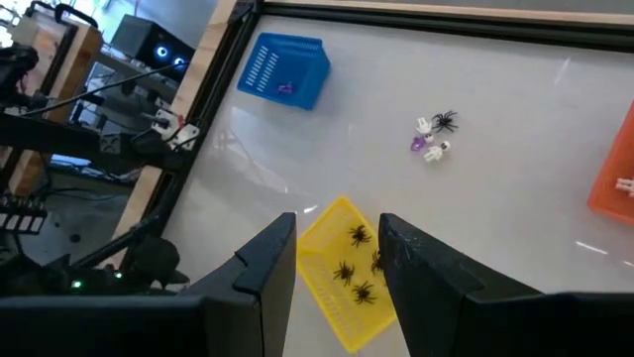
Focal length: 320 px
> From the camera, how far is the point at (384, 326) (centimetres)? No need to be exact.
35cm.
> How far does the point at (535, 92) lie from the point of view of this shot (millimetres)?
I'd estimate 368mm.
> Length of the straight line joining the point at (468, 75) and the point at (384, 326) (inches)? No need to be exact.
It's about 13in.
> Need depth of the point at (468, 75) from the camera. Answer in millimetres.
Maybe 414mm.
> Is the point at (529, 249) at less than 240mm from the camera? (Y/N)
N
